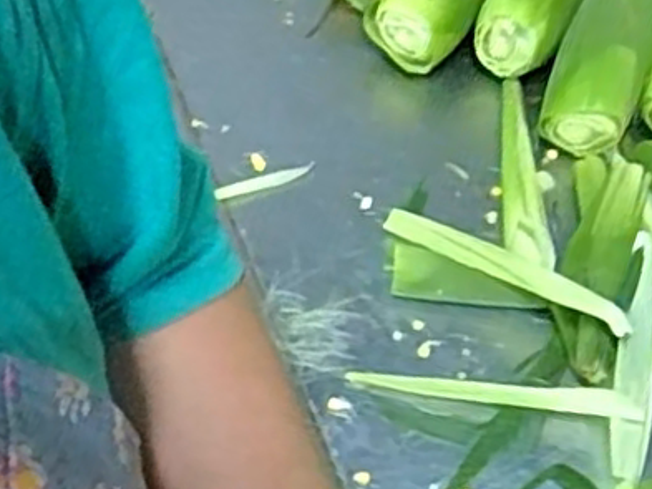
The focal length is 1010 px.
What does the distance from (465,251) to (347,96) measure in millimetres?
241

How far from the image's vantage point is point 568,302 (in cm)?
63.8

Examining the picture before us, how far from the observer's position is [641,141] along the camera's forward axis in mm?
749

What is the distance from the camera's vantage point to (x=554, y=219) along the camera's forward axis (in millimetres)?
721

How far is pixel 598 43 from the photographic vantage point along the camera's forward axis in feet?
2.469

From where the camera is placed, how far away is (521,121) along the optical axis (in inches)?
31.28

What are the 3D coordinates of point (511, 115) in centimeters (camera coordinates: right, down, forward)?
(14.9, -10.3, 80.3)

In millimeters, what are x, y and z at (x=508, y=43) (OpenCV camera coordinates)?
(143, -155, 786)

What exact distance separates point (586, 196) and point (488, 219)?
7.2 centimetres

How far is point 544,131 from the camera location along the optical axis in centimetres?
75.2

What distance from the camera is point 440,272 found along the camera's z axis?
68.8cm

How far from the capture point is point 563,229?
2.339 feet

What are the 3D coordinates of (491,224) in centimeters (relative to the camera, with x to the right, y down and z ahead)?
(12.1, -1.4, 72.6)

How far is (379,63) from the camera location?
2.752 ft
